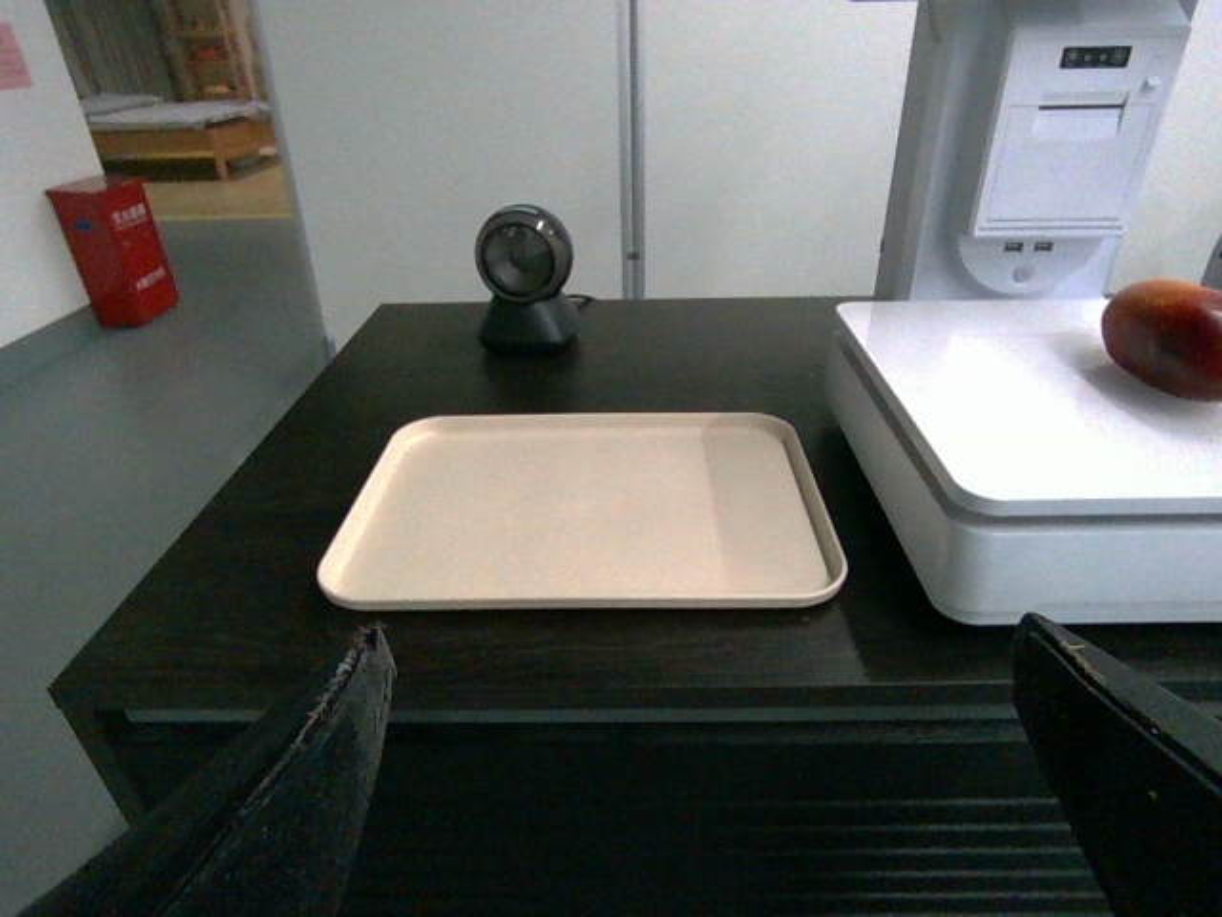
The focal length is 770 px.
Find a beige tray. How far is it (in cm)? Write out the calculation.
Position in the image: (537, 511)
Opposite edges: (349, 513), (823, 509)
Size in pixels = sqrt((823 - 349)^2 + (513 - 509)^2) = 474 px
Real size: about 30.2 cm
Distance from the camera = focal length * real size / size in pixels = 770 * 30.2 / 474 = 49.1 cm
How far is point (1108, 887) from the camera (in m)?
0.085
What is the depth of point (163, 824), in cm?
6.8
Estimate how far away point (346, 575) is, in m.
0.452
